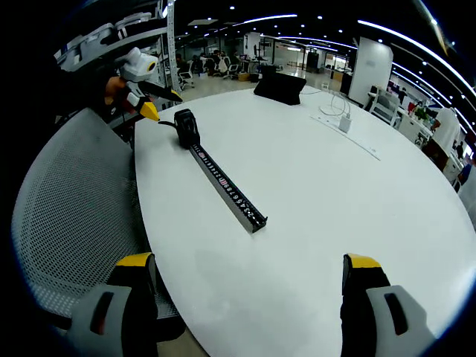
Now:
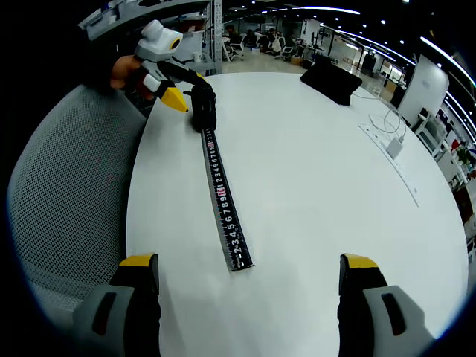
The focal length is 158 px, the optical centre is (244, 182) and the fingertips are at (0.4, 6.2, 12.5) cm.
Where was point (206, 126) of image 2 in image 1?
[192, 143]
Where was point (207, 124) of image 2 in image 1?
[193, 141]
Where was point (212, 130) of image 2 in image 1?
[198, 144]
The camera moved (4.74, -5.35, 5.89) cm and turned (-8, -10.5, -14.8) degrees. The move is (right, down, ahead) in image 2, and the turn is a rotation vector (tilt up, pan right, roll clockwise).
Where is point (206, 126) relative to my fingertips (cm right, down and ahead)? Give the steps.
Match in image 1: (192, 143)
Lens distortion: small
Without the rotation = (192, 143) rotated by (8, 10.5, 14.8) degrees = (235, 112)
Disparity in x = 235 − 206 = 29 px
Pixels from centre = 235 − 244 = -9 px
Depth = (focal length × move right − pixels from centre × move ahead) ÷ disparity = (158 × 4.74 − (-9) × 5.89) ÷ 29 = (748.92 − (-53.01)) ÷ 29 = 801.93 ÷ 29 = 27.7 cm
Right of the camera ≈ -7.2 cm
Down from the camera ≈ -10.4 cm
Offset = (right, down, depth) − fingertips = (-7.2, -10.4, 27.7) − (0.4, 6.2, 12.5) = (-7.6, -16.6, 15.2) cm
Between the fingers? no
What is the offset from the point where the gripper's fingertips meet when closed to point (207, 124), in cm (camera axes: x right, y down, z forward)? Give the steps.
Match in image 1: (193, 141)
Lens distortion: small
Without the rotation = (193, 141) rotated by (8, 10.5, 14.8) degrees = (236, 110)
Disparity in x = 236 − 207 = 29 px
Pixels from centre = 236 − 244 = -8 px
Depth = (focal length × move right − pixels from centre × move ahead) ÷ disparity = (158 × 4.74 − (-8) × 5.89) ÷ 29 = (748.92 − (-47.12)) ÷ 29 = 796.04 ÷ 29 = 27.4 cm
Right of the camera ≈ -6.8 cm
Down from the camera ≈ -10.7 cm
Offset = (right, down, depth) − fingertips = (-6.8, -10.7, 27.4) − (0.4, 6.2, 12.5) = (-7.2, -16.9, 14.9) cm
Between the fingers? no
